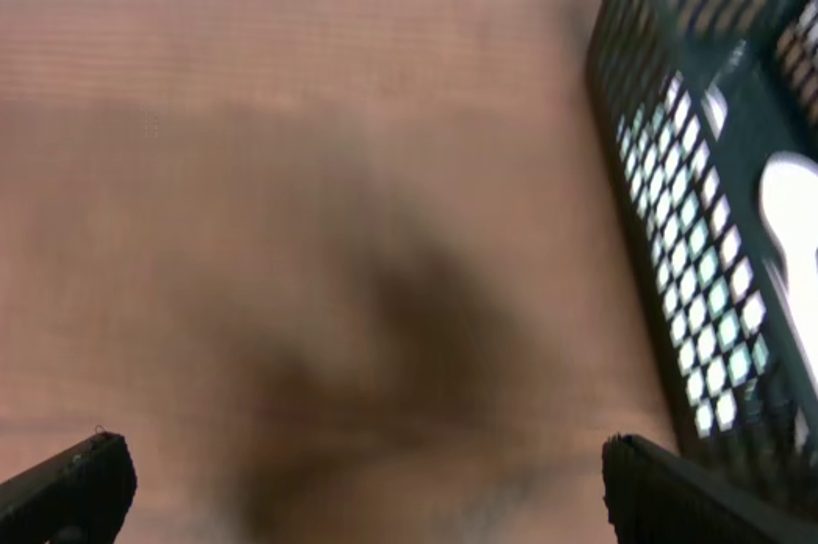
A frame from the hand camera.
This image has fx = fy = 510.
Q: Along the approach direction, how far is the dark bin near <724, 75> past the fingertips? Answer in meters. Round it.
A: 0.25 m
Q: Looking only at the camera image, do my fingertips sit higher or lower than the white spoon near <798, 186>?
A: lower
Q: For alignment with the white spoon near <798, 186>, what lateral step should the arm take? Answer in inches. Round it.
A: right: 9 in
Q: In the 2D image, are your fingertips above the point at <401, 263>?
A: no
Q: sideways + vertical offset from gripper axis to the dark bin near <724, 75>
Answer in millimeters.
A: right: 214 mm; up: 52 mm
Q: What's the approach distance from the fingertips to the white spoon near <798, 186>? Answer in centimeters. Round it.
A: 18 cm
